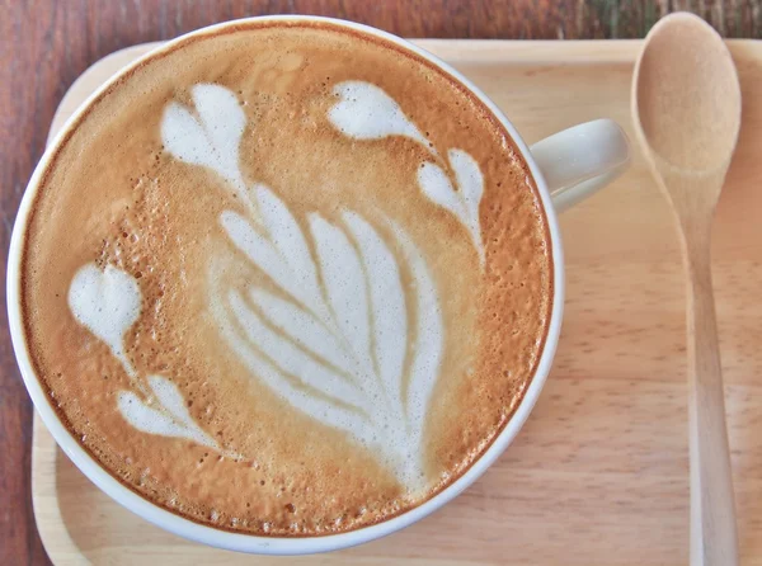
Quick one: depth of the spoon bowl located at [687, 94]?
A: 8.2 centimeters
B: 26.8 centimeters
C: 48.3 centimeters
D: 14.8 centimeters
Answer:
B
Can you tell how far the white ceramic cup located at [556, 189] is from the camera?
A: 11.2 centimeters
B: 2.4 centimeters
C: 5.2 centimeters
D: 24.1 centimeters
Answer:
D
What distance is there between the cup handle located at [582, 160] and the spoon bowl located at [687, 94]?
A: 8.8 centimeters
B: 4.5 centimeters
Answer:
B
How far does the camera sit from the point at [311, 451]?
A: 6.1 centimeters
B: 11.9 centimeters
C: 23.3 centimeters
Answer:
C
From where this photo was taken, how far away is the cup handle located at [582, 160]?
A: 14.7 centimeters
B: 23.8 centimeters
Answer:
B
Please report the distance between the lens and the point at [518, 359].
A: 13.9 centimeters
B: 23.6 centimeters
Answer:
B
